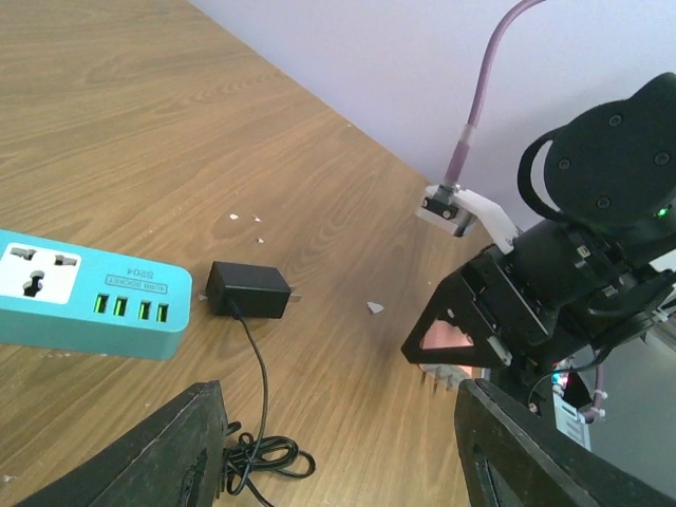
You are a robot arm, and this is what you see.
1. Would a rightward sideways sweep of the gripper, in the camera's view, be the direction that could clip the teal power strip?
No
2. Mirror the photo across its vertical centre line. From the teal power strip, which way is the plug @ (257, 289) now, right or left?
Left
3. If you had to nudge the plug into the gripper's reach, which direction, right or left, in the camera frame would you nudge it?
Right
